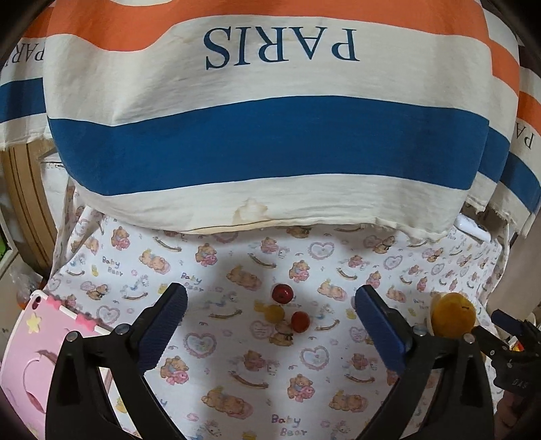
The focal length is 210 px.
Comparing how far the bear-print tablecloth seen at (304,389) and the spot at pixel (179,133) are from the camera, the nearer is the spot at pixel (179,133).
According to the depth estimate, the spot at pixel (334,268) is 29.4 cm from the camera.
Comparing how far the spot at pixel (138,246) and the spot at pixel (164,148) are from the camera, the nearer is the spot at pixel (164,148).
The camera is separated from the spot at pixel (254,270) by 28.3 cm.
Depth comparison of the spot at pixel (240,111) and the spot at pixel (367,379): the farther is the spot at pixel (367,379).
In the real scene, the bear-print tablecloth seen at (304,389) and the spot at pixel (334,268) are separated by 17.6 cm, point to point.
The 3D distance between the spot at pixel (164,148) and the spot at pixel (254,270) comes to 19.7 cm.
